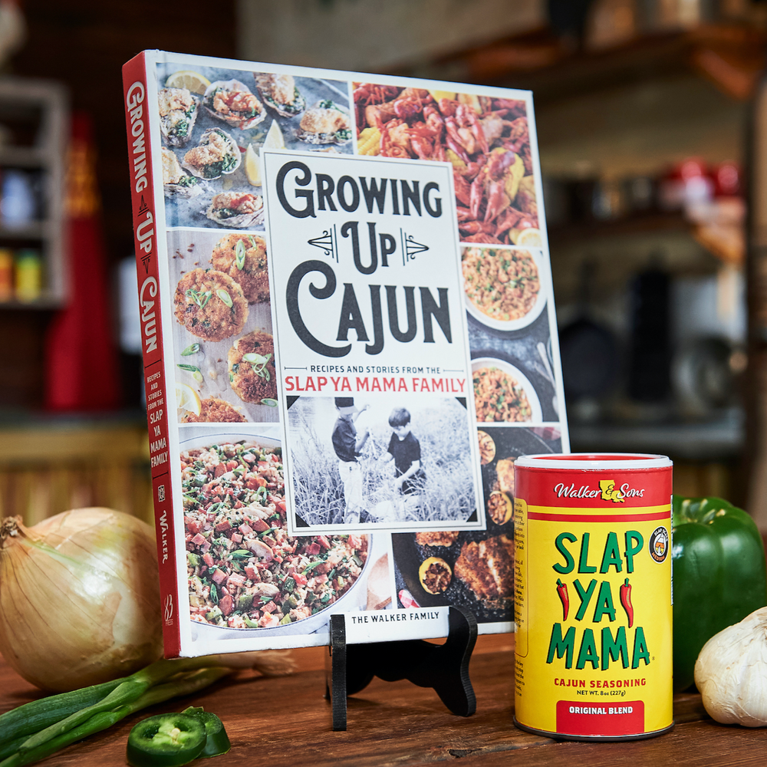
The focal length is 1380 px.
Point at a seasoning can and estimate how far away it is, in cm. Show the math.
Position in the image: (594, 596)
Edge pixels: (592, 455), (594, 739)
Size in pixels = √((594 − 592)² + (739 − 455)²) = 284 px
Actual size ≈ 12.3 cm
Distance = focal length × actual size ÷ size in pixels = 1380 × 12.3 ÷ 284 = 59.8 cm
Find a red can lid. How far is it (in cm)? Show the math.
Position in the image: (594, 460)
Edge pixels: (514, 462), (670, 460)
Size in pixels = √((670 − 514)² + (462 − 460)²) = 156 px
Actual size ≈ 6.8 cm
Distance = focal length × actual size ÷ size in pixels = 1380 × 6.8 ÷ 156 = 60.2 cm
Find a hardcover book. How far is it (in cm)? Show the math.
Position in the image: (335, 345)
Edge pixels: (326, 74), (353, 640)
Size in pixels = √((353 − 326)² + (640 − 74)²) = 567 px
Actual size ≈ 27.1 cm
Distance = focal length × actual size ÷ size in pixels = 1380 × 27.1 ÷ 567 = 66.0 cm
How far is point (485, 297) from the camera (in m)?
0.695
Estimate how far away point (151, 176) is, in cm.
63.8
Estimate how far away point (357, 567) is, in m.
0.642
